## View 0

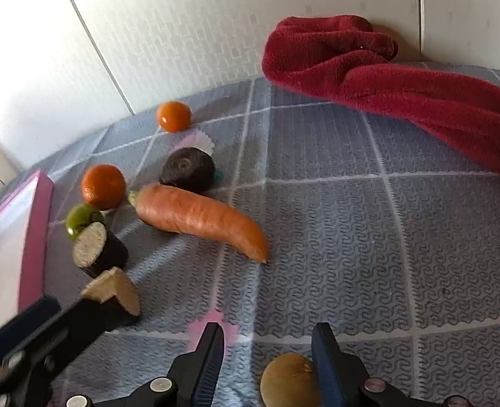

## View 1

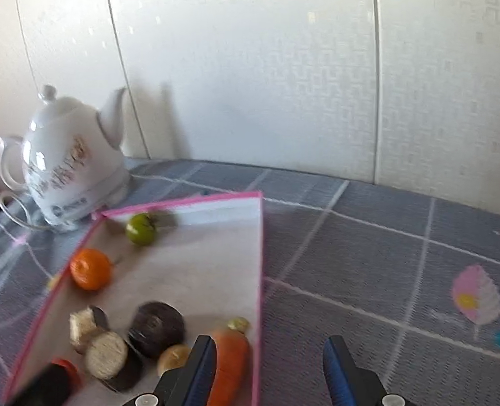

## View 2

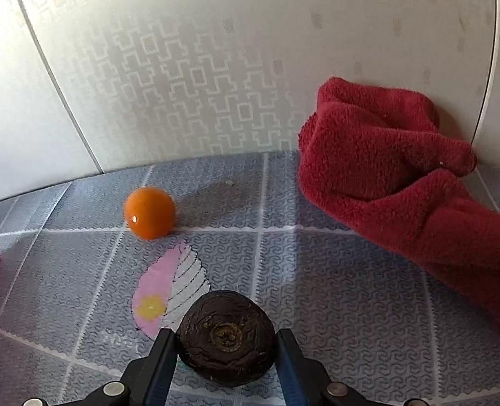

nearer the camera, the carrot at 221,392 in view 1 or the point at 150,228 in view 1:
The carrot at 221,392 in view 1.
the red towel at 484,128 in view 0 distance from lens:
5.6 inches.
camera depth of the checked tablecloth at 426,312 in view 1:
7.3 inches.
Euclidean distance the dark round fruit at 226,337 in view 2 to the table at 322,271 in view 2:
2.9 inches.
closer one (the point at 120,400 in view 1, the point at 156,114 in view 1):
The point at 120,400 in view 1.
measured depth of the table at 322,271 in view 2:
6.0 inches.
